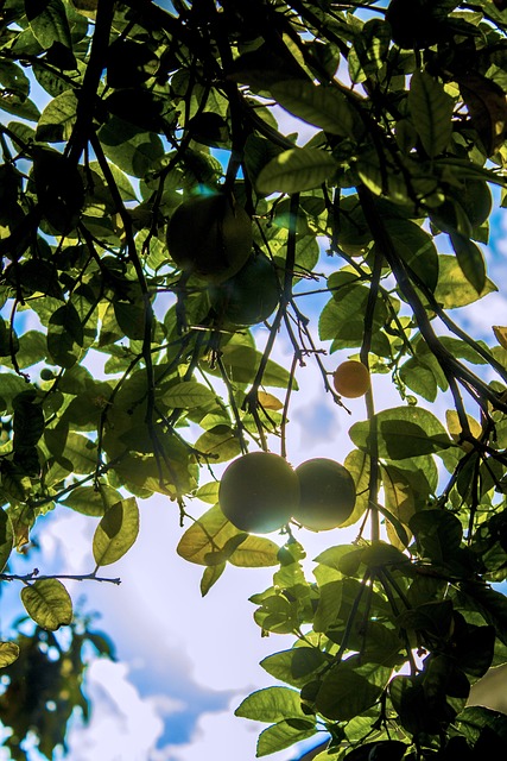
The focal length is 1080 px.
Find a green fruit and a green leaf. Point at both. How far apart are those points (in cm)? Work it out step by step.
Green fruit: pixel (210, 237), depth ≈ 97.1 cm
Green leaf: pixel (401, 433), depth ≈ 96.0 cm
Difference across the image ≈ 24.4 cm
Depth difference = 97.1 - 96.0 = 1.1 cm
Straight-line distance = √(difference across the image² + depth difference²) = √(24.4² + 1.1²) = 24.4 cm
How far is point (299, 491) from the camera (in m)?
1.009
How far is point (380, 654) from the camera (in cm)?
92.9
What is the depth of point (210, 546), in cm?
103.5
